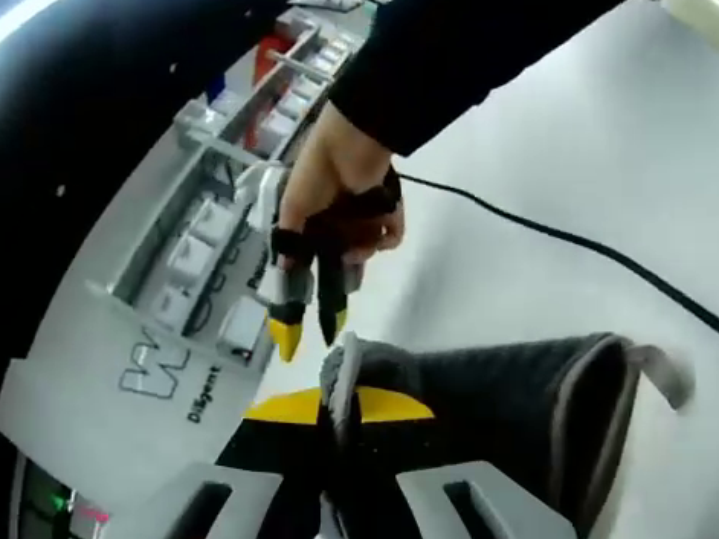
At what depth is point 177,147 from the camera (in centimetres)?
288.9

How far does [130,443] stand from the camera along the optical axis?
1.840m

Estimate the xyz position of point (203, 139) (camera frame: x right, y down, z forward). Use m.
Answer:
(-1.280, -1.064, 2.303)

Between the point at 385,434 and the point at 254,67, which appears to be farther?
the point at 254,67

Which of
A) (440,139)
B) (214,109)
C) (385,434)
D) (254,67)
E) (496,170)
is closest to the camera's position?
(385,434)

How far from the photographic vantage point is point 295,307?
11.20 inches

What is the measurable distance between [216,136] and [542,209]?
2.789 metres

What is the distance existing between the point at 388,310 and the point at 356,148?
0.225 metres

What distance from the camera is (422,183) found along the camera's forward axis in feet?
1.553

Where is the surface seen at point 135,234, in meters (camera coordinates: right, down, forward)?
(-2.043, -0.289, 2.438)

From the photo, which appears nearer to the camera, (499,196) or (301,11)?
(499,196)

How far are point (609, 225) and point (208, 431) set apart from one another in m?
2.818

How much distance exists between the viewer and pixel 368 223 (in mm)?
273

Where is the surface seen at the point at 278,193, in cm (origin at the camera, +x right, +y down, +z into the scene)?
(-7.3, -6.9, 28.2)

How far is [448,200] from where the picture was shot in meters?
0.364

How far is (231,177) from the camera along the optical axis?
300.5 centimetres

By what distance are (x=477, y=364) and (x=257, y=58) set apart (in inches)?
196.06

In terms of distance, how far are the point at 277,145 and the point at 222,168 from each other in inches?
25.62

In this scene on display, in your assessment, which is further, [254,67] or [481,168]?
[254,67]

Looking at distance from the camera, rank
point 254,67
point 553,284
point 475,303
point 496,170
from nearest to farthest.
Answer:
point 553,284
point 475,303
point 496,170
point 254,67

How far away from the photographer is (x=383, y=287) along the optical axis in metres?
0.434

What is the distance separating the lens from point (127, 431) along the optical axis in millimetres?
1873

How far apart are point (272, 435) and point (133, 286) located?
104.60 inches
